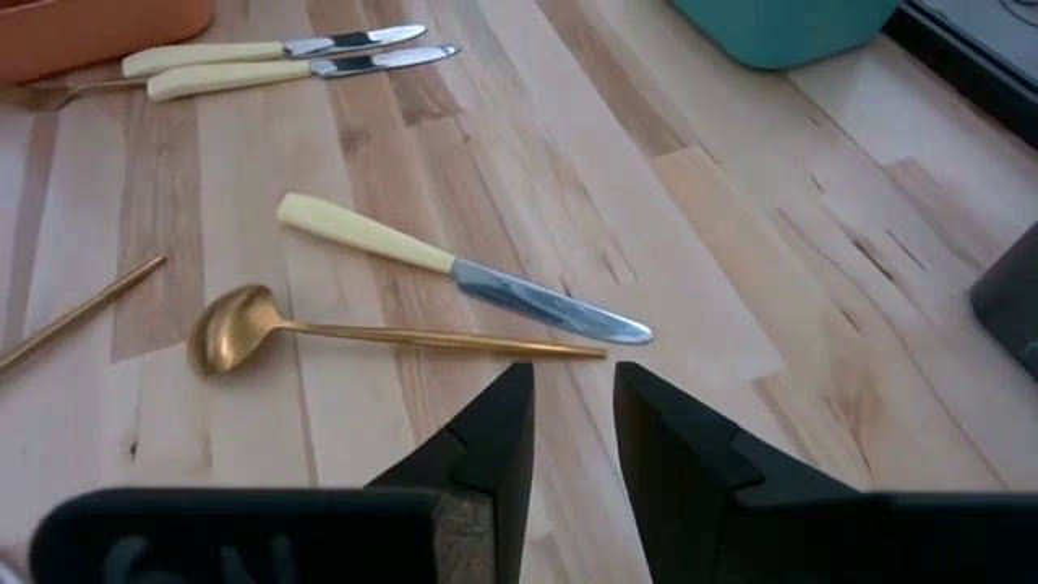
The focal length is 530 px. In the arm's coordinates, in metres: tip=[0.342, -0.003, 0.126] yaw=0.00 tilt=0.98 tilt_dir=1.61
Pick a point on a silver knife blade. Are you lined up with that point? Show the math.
Silver knife blade: at (516, 294)
Going straight down, the gripper lands at: (573, 522)
Offset right in the picture ≈ -0.024 m
Offset up in the picture ≈ 0.110 m
Picture right, in the arm's axes = (cos(yaw), sin(yaw)) = (cos(0.00), sin(0.00)) = (1.000, 0.000)
Picture up, in the arm's axes = (-sin(yaw), cos(yaw)) = (0.000, 1.000)
Move = offset right × picture right + offset up × picture up = -0.024 × (1.000, 0.000) + 0.110 × (0.000, 1.000) = (-0.024, 0.110) m
New position = tip + move = (0.342, -0.003) + (-0.024, 0.110) = (0.318, 0.107) m
Length of the move = √((-0.024)² + 0.110²) = 0.113 m
Lined up (within 0.02 m)? 0.113 ≥ 0.02, so no
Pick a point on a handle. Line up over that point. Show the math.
Handle: at (308, 213)
Going straight down, the gripper lands at: (573, 522)
Offset right in the picture ≈ -0.141 m
Offset up in the picture ≈ 0.159 m
Picture right, in the arm's axes = (cos(yaw), sin(yaw)) = (cos(0.00), sin(0.00)) = (1.000, 0.000)
Picture up, in the arm's axes = (-sin(yaw), cos(yaw)) = (0.000, 1.000)
Move = offset right × picture right + offset up × picture up = -0.141 × (1.000, 0.000) + 0.159 × (0.000, 1.000) = (-0.141, 0.159) m
New position = tip + move = (0.342, -0.003) + (-0.141, 0.159) = (0.201, 0.156) m
Length of the move = √((-0.141)² + 0.159²) = 0.213 m
Already lined up (within 0.02 m)? 0.213 ≥ 0.02, so no
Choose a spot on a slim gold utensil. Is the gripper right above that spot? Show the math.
Slim gold utensil: at (88, 309)
Going straight down, the gripper lands at: (573, 522)
Offset right in the picture ≈ -0.249 m
Offset up in the picture ≈ 0.103 m
Picture right, in the arm's axes = (cos(yaw), sin(yaw)) = (cos(0.00), sin(0.00)) = (1.000, 0.000)
Picture up, in the arm's axes = (-sin(yaw), cos(yaw)) = (0.000, 1.000)
Move = offset right × picture right + offset up × picture up = -0.249 × (1.000, 0.000) + 0.103 × (0.000, 1.000) = (-0.249, 0.103) m
New position = tip + move = (0.342, -0.003) + (-0.249, 0.103) = (0.093, 0.100) m
Length of the move = √((-0.249)² + 0.103²) = 0.269 m
Lined up (within 0.02 m)? 0.269 ≥ 0.02, so no
